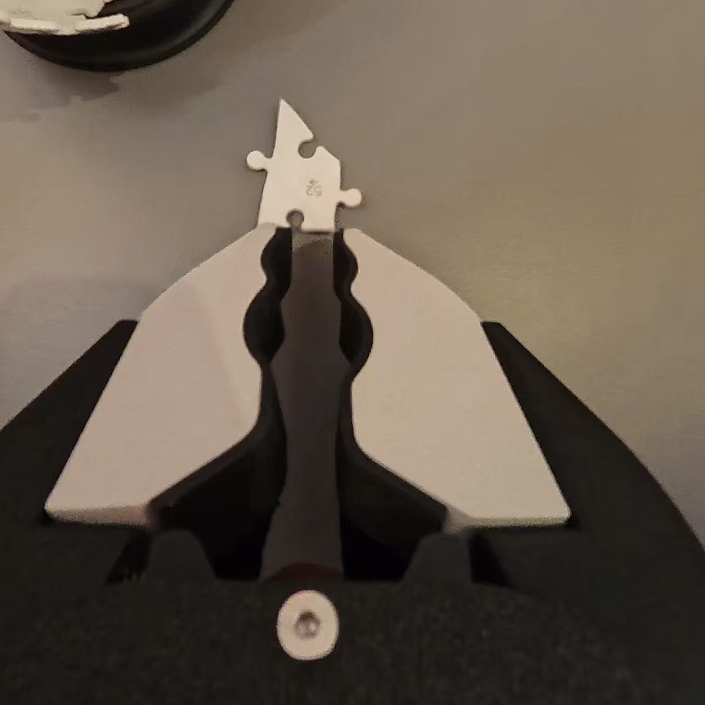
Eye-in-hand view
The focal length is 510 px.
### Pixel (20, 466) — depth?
~0.067 meters.

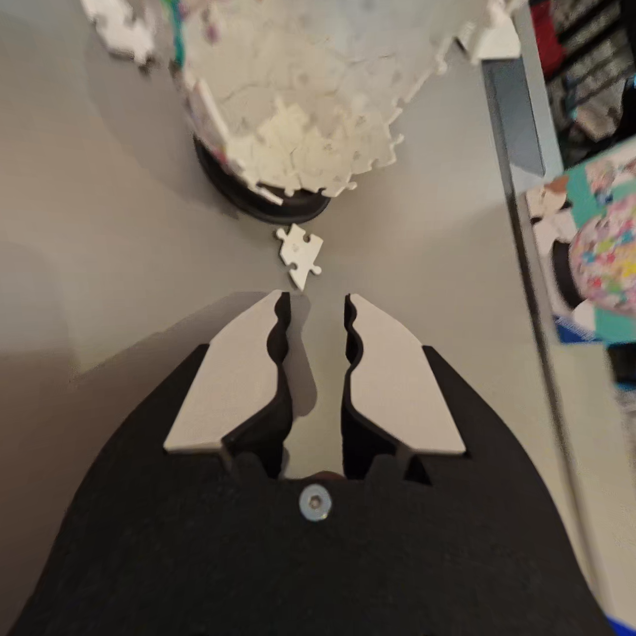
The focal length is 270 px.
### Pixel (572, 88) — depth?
~2.417 meters.

